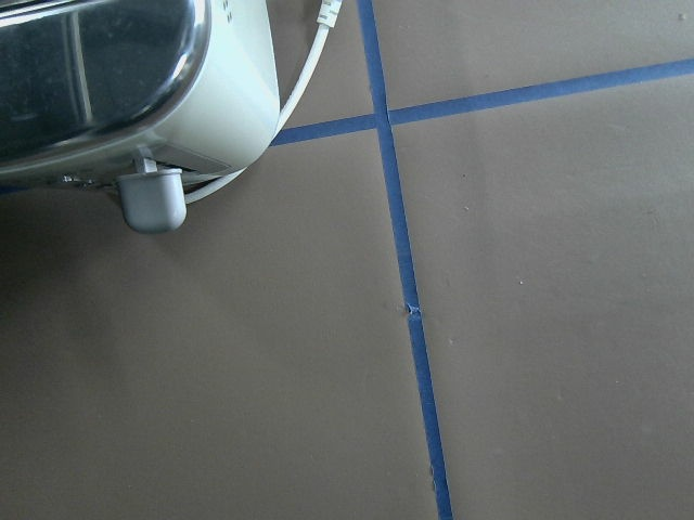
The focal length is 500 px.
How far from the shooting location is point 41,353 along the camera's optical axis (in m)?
0.36

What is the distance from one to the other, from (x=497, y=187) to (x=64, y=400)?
337 mm

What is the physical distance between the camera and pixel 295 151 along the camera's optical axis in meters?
0.34

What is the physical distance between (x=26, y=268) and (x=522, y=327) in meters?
0.35

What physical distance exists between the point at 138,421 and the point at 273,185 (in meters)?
0.19

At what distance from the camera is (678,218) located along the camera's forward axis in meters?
0.34

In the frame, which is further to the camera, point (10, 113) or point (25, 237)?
point (25, 237)

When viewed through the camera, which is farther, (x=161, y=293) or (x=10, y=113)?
(x=161, y=293)

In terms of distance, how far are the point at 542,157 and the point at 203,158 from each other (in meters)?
0.22

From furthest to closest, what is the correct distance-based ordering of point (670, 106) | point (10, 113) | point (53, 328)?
point (53, 328)
point (670, 106)
point (10, 113)

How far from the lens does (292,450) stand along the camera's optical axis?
35.8cm

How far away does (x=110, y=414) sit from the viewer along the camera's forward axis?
0.36 m

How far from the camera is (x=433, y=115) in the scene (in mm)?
336

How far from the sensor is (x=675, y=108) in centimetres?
33.0

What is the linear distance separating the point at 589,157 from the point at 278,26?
0.22m

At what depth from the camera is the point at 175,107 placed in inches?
6.74

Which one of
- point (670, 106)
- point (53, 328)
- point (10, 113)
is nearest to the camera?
point (10, 113)

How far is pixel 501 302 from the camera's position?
1.132 ft

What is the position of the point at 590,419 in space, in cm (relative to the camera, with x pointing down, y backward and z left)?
(10.9, -35.0, -16.9)

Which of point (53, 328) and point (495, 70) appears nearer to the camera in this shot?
point (495, 70)

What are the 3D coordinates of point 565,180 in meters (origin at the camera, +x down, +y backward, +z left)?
(-0.055, -0.337, -0.145)

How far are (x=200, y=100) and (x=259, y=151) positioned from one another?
0.13 m

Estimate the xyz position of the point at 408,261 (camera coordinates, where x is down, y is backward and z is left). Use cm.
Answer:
(-0.1, -34.4, -4.1)
